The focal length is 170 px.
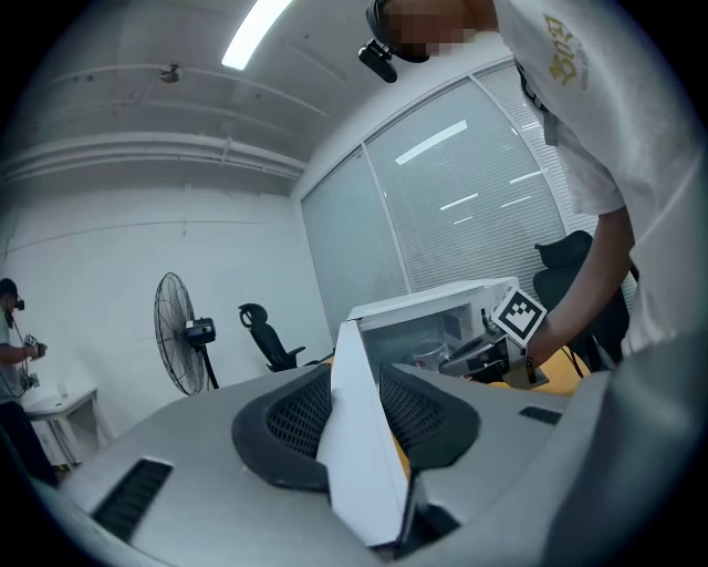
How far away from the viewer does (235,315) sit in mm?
1401

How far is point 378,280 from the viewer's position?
137.8 cm

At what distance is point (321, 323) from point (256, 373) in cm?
89.1

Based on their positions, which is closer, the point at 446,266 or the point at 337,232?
the point at 446,266

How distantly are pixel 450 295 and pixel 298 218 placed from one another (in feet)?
6.91

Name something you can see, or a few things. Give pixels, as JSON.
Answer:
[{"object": "cup", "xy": [428, 352]}]

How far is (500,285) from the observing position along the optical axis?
32.1 centimetres

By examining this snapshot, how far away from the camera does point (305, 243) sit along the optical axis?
196.2 cm

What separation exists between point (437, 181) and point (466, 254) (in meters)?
0.53

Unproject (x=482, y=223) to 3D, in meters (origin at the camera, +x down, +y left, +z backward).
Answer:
(-0.356, -0.770, -0.836)

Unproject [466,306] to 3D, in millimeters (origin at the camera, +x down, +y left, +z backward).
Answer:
(61, -281, -376)

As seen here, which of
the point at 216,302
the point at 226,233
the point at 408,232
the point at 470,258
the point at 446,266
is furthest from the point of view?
the point at 226,233

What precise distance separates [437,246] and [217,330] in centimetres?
196.5

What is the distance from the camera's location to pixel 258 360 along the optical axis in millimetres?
1426

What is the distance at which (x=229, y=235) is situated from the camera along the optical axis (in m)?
1.52

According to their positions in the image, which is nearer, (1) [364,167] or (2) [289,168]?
(1) [364,167]

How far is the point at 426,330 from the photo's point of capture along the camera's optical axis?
0.56 metres

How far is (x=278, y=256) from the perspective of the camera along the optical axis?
5.980ft
